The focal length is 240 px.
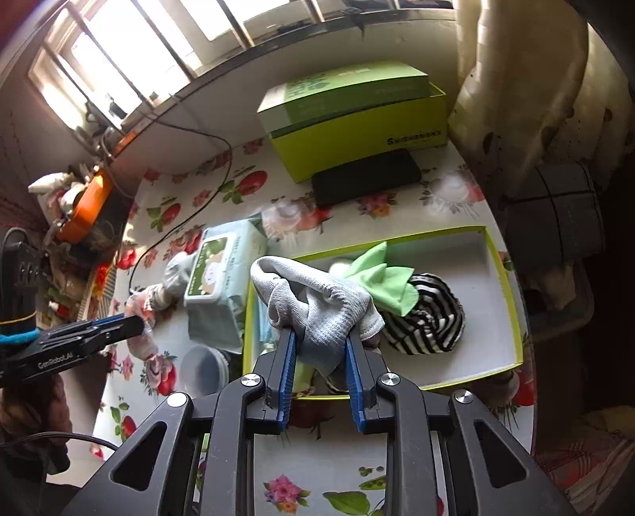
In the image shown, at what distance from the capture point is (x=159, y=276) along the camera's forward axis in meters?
0.426

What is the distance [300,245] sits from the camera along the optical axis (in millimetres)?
333

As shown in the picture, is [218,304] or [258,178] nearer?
[218,304]

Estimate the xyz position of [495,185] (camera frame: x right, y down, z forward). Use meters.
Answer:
(0.328, -0.154, 0.340)

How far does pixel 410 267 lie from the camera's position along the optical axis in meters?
0.260

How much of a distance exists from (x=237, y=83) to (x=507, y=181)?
1.790 ft

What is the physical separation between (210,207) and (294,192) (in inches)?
7.66

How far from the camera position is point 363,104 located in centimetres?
27.3

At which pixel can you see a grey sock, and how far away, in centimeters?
(318,306), 12.2 centimeters

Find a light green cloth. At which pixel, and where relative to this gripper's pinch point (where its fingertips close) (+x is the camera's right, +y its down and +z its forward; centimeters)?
(381, 282), offset (5.8, -2.5, 8.9)

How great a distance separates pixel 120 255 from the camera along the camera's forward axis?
465 mm

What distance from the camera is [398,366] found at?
0.220m

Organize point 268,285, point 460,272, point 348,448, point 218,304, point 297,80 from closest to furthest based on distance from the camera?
point 268,285
point 348,448
point 460,272
point 218,304
point 297,80

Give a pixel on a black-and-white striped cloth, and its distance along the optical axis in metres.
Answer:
(429, 318), 0.200 metres

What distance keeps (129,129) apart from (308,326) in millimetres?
698

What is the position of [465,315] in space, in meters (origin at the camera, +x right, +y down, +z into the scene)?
(0.153, 0.047, 0.216)

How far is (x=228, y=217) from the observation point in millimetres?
419

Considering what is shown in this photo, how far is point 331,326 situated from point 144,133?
664 mm

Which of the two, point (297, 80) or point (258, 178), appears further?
point (258, 178)

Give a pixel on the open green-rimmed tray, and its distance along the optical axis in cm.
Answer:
(504, 278), 19.0 cm

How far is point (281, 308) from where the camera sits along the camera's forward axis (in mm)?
119

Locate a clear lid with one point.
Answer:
(204,369)
